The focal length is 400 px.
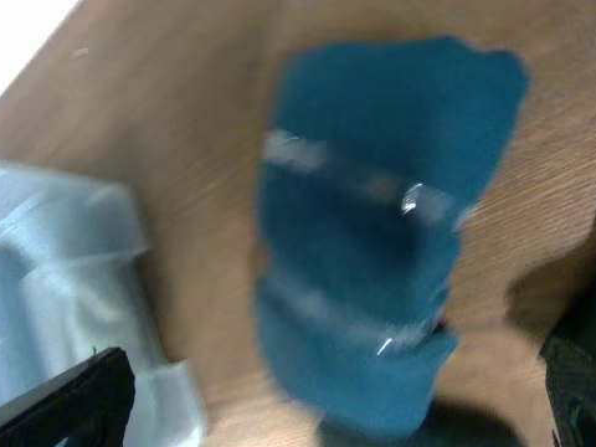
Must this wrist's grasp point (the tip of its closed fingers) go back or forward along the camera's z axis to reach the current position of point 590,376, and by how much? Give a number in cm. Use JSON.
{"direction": "back", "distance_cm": 2.4}

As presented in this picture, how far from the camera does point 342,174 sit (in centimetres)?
20.2

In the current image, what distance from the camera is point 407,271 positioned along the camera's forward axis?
0.18m

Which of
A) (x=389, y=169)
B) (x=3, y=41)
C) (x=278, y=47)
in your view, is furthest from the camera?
(x=3, y=41)

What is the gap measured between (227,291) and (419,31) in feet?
0.75

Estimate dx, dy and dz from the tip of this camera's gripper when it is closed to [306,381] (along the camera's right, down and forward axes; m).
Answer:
(-0.001, 0.049, 0.117)

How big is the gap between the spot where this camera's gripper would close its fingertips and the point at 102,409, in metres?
0.05

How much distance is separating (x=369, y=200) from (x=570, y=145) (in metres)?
0.11

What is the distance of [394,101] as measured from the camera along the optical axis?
19.0 centimetres

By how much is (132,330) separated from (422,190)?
0.28 m

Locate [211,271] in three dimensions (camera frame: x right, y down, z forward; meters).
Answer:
(-0.069, 0.038, 0.329)

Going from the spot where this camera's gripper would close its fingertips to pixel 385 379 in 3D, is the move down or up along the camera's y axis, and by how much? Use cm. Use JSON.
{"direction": "down", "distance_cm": 4.2}

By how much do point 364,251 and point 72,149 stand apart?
1.157 ft

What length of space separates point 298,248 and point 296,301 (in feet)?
0.09

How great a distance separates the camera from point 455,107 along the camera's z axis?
6.99 inches

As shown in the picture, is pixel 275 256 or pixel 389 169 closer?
pixel 389 169

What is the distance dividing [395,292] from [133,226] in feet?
0.87

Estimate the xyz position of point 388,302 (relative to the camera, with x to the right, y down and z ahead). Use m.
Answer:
(0.042, 0.037, 0.187)

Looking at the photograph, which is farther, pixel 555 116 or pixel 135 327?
pixel 135 327

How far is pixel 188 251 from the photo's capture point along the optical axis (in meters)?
0.34

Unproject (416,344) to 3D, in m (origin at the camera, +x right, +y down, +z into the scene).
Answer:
(0.059, 0.060, 0.196)

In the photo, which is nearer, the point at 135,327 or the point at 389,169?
the point at 389,169

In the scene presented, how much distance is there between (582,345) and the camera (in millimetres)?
181

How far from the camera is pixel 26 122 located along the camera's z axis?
1.503ft

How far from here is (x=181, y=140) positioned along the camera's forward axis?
341 mm

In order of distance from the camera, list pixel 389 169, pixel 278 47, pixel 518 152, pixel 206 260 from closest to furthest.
pixel 389 169 → pixel 518 152 → pixel 278 47 → pixel 206 260

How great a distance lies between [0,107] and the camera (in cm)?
48.8
